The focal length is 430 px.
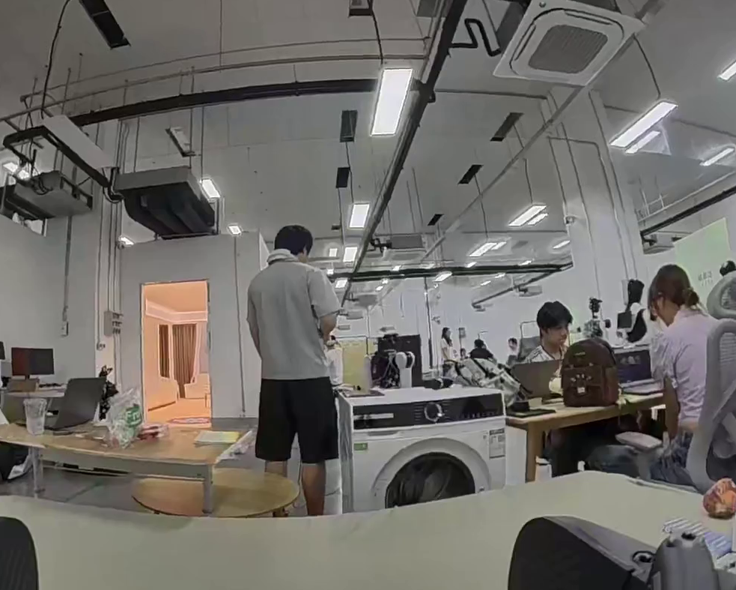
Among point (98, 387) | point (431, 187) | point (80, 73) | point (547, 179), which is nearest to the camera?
point (98, 387)

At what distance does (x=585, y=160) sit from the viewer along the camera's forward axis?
6.519m

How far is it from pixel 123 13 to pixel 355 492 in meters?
5.621

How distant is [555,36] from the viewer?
2845mm

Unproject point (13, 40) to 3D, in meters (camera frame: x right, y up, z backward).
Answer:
(-4.323, 3.475, -3.539)

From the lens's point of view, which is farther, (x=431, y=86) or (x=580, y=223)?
(x=580, y=223)

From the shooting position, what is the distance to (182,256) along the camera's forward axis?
6.179 metres

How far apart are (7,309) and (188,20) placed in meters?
4.388

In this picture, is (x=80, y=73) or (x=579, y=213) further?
(x=579, y=213)

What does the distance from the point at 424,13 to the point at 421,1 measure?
0.748ft

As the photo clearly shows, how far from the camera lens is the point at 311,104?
21.668ft

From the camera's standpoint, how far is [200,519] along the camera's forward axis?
1005 mm

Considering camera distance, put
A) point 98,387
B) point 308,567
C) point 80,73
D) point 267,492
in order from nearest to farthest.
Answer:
point 308,567 → point 98,387 → point 267,492 → point 80,73

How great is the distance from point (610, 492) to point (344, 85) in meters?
4.000

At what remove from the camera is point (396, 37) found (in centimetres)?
528.3

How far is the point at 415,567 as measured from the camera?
29.19 inches

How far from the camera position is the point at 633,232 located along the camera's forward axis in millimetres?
6239

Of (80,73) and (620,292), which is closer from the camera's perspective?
(80,73)

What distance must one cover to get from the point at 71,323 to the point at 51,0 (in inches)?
175.03

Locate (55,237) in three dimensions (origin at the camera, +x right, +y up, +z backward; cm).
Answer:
(-459.1, 93.3, -514.4)

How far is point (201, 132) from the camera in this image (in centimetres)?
666.7

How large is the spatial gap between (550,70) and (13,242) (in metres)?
6.475

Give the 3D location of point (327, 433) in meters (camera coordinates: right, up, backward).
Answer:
(-0.189, -0.704, -2.093)
